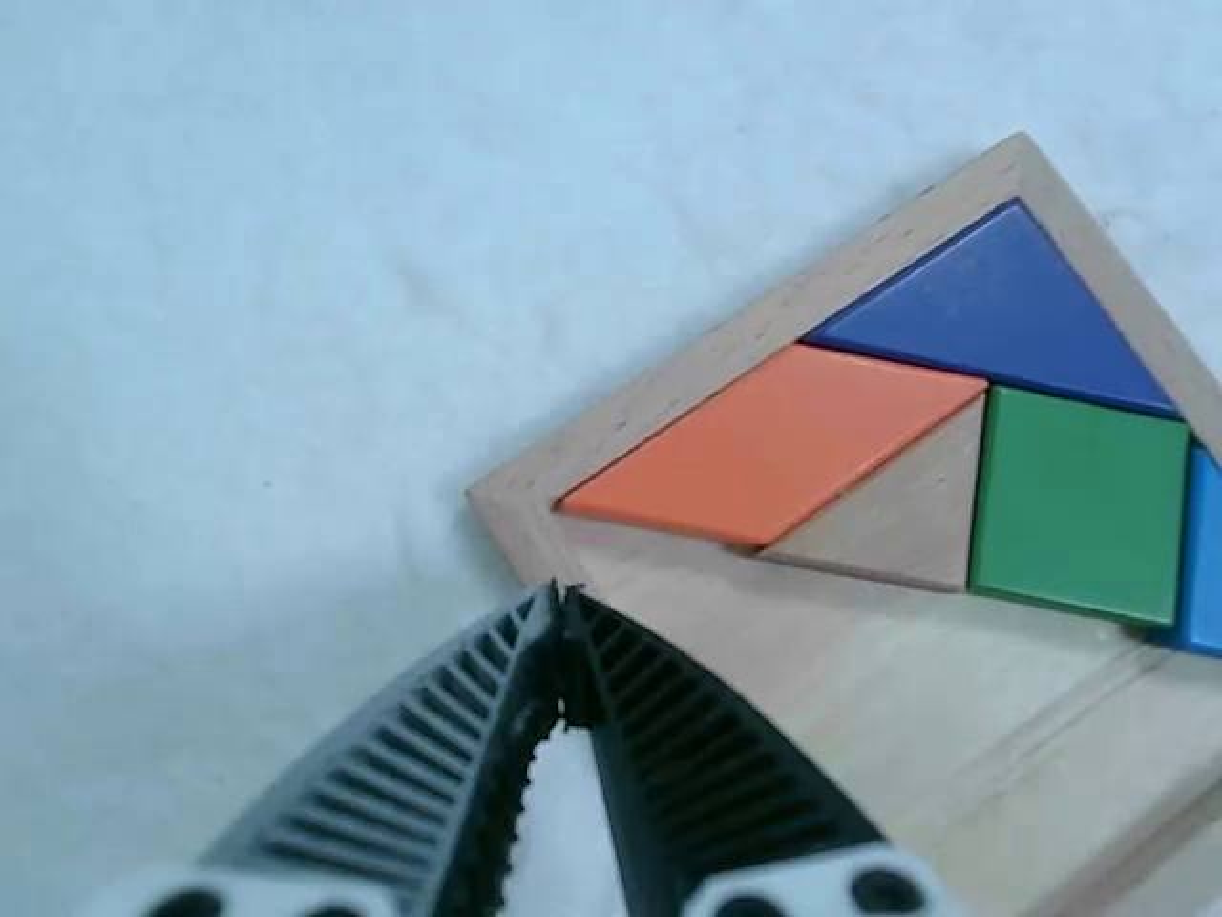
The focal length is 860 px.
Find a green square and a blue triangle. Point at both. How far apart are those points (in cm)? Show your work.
Green square: at (1079, 501), depth ~ 14.3 cm
Blue triangle: at (995, 306), depth ~ 14.9 cm
Offset across the image ~ 3.5 cm
Depth offset = 14.9 - 14.3 = 0.6 cm
Distance = sqrt(offset across the image**2 + depth offset**2) = sqrt(3.5**2 + 0.6**2) = 3.6 cm
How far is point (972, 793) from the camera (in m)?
0.143
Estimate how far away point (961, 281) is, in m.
0.149
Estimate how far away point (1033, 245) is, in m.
0.151
